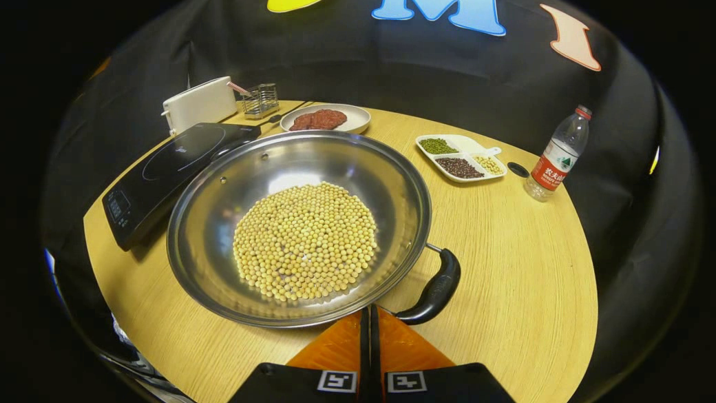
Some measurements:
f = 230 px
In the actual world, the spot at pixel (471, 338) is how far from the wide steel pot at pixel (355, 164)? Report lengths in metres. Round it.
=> 0.27 m
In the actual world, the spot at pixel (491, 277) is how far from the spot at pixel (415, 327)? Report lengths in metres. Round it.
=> 0.12 m
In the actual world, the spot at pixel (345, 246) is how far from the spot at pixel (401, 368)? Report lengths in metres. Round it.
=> 0.16 m
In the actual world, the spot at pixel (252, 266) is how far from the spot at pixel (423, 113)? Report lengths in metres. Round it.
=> 0.59 m
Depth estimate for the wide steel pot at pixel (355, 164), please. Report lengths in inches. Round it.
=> 11 in
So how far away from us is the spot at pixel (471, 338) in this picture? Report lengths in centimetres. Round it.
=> 16 cm
